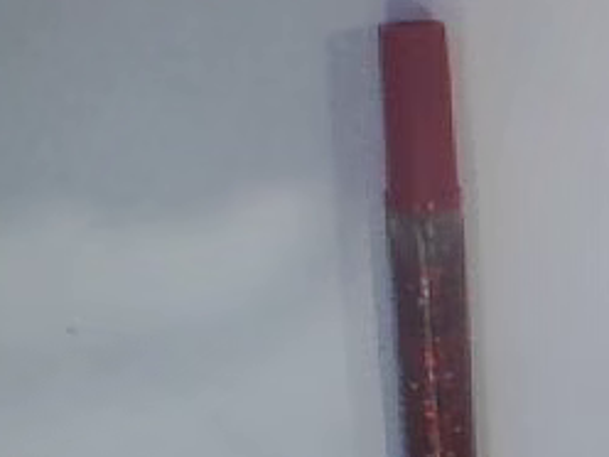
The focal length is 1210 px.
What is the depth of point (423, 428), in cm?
23.2
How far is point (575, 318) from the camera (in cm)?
23.7
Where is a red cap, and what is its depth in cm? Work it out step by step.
Location: (416, 70)
Endpoints: (412, 23), (424, 209)
Size in pixels = √((424 − 412)² + (209 − 23)²) = 186 px
Real size ≈ 3.3 cm
Distance = focal length × real size ÷ size in pixels = 1210 × 3.3 ÷ 186 = 21.5 cm
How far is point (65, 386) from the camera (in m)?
0.230
